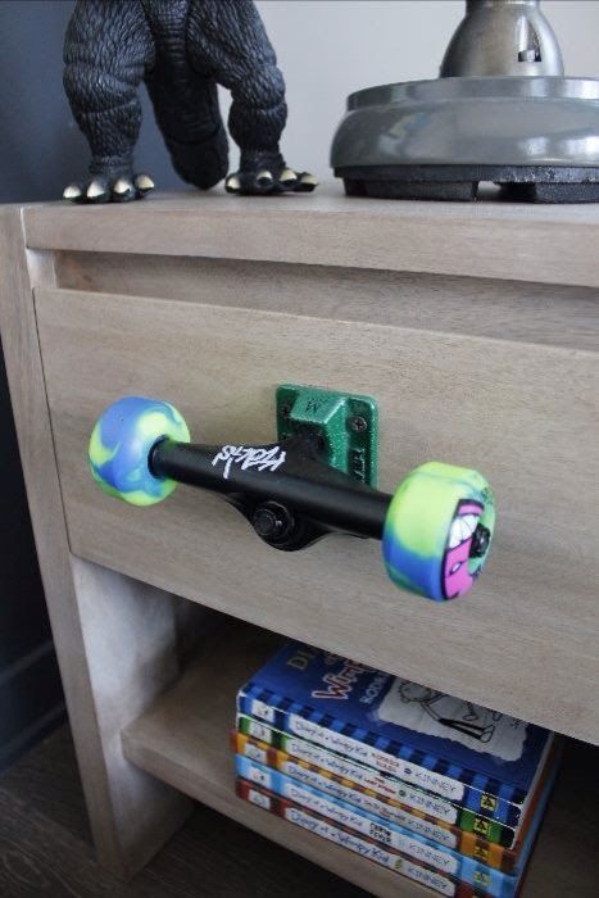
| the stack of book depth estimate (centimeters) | 66.4 |
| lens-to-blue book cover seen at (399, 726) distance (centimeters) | 68.0 |
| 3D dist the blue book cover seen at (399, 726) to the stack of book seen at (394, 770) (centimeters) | 2.8 |
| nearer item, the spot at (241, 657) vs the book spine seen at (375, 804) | book spine seen at (375, 804) |
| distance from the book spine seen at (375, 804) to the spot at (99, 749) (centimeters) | 21.0 |
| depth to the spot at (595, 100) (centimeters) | 55.9 |
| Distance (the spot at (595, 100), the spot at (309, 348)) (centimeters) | 18.8 |
